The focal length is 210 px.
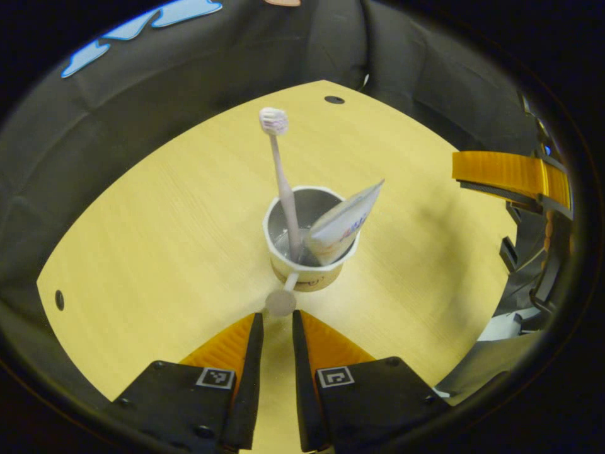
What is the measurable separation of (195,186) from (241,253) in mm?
153

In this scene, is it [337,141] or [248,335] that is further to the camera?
[337,141]

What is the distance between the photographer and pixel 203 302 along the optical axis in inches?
8.58

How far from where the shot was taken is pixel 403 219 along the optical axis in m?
0.287

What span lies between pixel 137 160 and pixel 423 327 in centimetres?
69.2

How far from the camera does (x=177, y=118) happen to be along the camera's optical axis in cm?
35.8

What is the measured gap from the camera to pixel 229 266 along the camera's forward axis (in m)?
0.241

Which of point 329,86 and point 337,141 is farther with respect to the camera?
point 329,86

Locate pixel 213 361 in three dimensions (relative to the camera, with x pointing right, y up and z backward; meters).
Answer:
(-0.039, -0.073, -0.068)

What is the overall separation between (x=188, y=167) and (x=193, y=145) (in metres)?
0.069

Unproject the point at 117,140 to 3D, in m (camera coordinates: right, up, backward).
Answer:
(-0.409, 0.237, -0.271)

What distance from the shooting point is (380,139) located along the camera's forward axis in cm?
36.4

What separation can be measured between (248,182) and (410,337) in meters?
0.354

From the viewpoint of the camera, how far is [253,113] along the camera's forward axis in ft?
1.218

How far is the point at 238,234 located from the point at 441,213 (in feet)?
1.128

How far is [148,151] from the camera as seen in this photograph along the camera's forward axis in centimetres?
35.9

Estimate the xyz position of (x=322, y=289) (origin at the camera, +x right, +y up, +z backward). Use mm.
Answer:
(26, -85, -233)

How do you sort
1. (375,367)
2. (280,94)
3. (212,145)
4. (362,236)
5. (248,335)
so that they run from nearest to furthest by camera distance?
1. (375,367)
2. (248,335)
3. (362,236)
4. (212,145)
5. (280,94)

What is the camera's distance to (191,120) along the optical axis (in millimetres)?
392

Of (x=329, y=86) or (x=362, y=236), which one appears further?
(x=329, y=86)

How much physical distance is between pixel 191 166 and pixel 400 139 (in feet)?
1.435

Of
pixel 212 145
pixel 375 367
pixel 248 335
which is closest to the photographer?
pixel 375 367

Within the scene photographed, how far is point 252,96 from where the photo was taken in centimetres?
46.1
